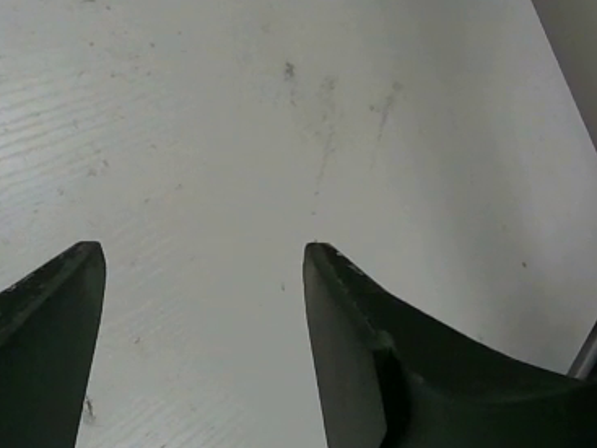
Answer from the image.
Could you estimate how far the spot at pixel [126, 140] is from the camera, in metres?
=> 0.252 metres
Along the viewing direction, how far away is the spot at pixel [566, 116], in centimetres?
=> 60.7 centimetres
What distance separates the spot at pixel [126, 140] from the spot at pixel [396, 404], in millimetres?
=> 201 millimetres
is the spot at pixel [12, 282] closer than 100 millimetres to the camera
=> no
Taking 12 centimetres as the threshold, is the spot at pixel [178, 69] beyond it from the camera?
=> yes
